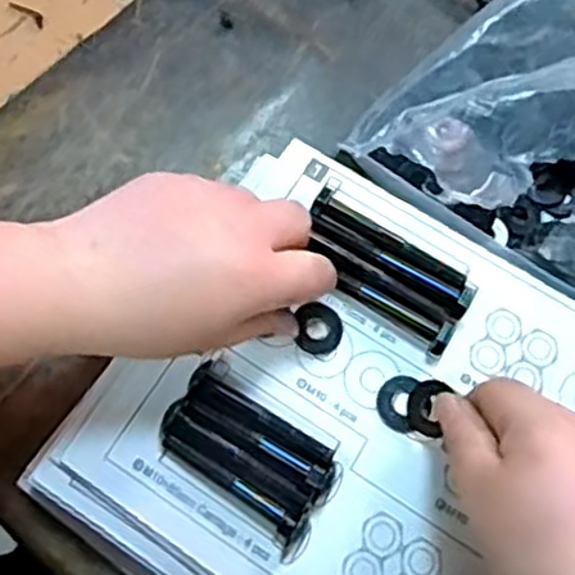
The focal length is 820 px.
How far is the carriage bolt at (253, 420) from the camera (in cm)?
35.3
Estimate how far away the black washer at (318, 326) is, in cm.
37.5
